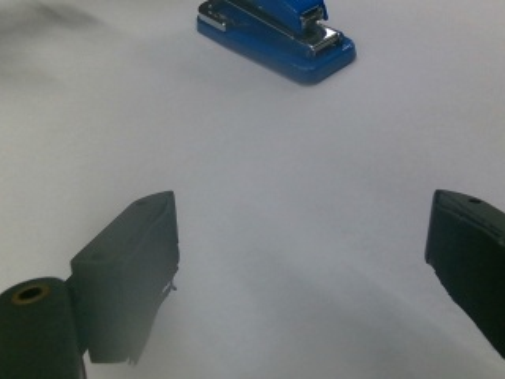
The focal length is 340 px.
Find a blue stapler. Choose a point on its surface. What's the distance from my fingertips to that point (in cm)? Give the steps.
Where the fingertips would meet: at (298, 209), depth ≈ 11.2 cm
Blue stapler: at (272, 29), depth ≈ 22.6 cm
Ahead = object depth - fingertip depth = 22.6 - 11.2 = 11.4 cm
Right of the fingertips ≈ -0.8 cm
Down from the fingertips ≈ -11.2 cm
Total distance = √(ahead² + right² + down²) = √(11.4² + (-0.8)² + (-11.2)²) = 16.0 cm
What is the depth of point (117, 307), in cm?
6.3
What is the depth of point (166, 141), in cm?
19.5
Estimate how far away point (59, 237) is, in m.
0.160
